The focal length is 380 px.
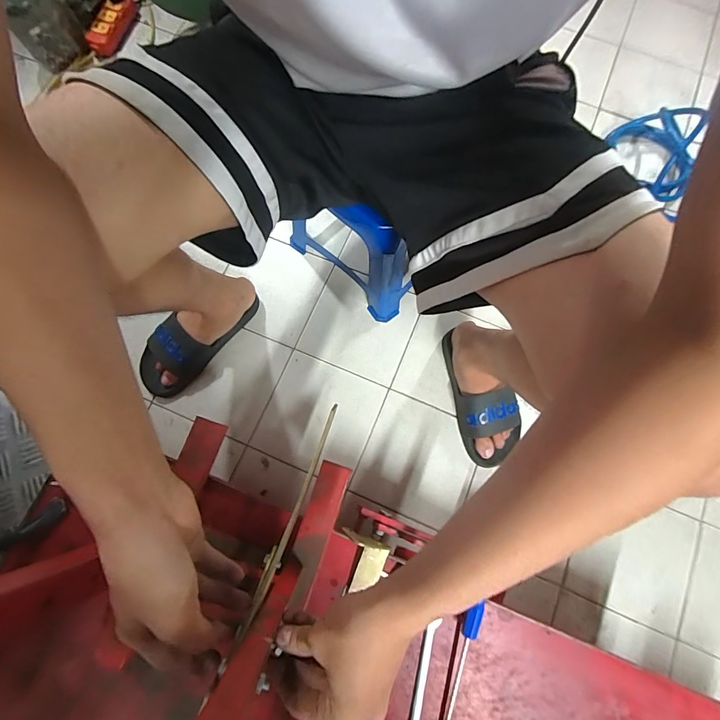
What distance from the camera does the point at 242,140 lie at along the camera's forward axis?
1.171ft

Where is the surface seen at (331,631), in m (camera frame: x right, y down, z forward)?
(-0.020, 0.190, 0.267)

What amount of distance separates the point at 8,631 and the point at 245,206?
1.231 ft

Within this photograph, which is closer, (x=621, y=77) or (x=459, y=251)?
(x=459, y=251)

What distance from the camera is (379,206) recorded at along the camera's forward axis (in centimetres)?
43.7

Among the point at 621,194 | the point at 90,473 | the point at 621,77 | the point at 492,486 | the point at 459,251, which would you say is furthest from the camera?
the point at 621,77

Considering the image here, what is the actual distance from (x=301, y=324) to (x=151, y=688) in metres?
0.568

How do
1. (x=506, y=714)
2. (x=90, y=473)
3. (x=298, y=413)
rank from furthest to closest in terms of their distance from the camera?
(x=298, y=413)
(x=506, y=714)
(x=90, y=473)

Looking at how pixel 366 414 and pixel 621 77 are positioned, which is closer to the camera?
pixel 366 414

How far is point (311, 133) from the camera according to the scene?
0.406 metres

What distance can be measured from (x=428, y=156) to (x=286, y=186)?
0.517 feet

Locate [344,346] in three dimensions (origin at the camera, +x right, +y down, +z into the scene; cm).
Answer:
(-3.1, -2.7, 75.1)

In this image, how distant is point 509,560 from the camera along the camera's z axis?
22.2 cm

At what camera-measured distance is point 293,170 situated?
422mm

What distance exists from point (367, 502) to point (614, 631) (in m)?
0.443

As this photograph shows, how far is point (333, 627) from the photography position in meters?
0.268

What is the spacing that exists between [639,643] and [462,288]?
2.170 feet

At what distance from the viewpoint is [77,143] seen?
0.892 feet

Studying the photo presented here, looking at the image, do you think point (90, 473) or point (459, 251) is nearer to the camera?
point (90, 473)

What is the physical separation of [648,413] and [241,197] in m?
0.372

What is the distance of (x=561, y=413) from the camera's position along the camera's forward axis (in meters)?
0.241

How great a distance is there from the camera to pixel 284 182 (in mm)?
421

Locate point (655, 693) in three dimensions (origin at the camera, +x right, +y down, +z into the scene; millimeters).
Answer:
(348, 393, 451)
